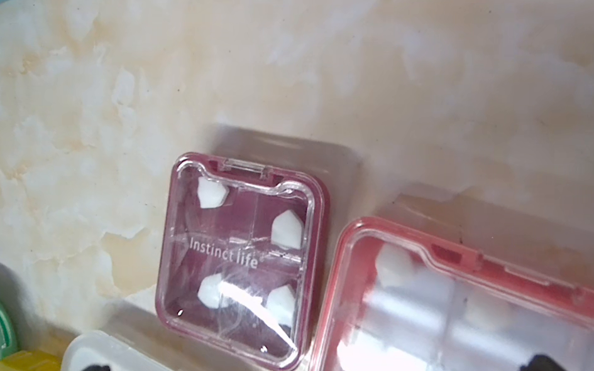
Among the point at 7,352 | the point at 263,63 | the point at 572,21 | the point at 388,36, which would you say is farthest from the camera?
the point at 7,352

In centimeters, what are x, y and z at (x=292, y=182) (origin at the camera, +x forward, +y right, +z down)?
(16.1, -0.1, -0.2)

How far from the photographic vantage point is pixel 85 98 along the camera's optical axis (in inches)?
9.02

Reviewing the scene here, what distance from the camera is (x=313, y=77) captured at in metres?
0.17

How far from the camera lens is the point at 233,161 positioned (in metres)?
0.17

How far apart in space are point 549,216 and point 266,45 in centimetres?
12.7

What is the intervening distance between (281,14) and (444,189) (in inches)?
3.80

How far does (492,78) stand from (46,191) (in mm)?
232

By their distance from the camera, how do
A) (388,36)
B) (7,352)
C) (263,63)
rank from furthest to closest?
(7,352)
(263,63)
(388,36)

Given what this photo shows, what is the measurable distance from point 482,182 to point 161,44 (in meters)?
0.16

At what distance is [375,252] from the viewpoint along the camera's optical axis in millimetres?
148

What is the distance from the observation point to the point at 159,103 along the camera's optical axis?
0.21 meters

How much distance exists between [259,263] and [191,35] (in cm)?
10.6

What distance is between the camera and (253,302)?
16.6 centimetres

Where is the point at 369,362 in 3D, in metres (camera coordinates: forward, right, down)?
(0.150, 0.026, 0.057)

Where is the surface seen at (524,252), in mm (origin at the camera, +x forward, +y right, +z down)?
(142, 78, 21)

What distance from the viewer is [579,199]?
0.440ft

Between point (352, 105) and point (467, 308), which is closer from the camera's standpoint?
point (467, 308)

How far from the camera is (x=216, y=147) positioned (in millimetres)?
194

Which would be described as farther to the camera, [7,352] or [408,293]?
[7,352]

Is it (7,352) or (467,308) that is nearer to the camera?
(467,308)

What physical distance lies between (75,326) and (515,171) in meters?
0.22

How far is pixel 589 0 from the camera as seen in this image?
13.0cm
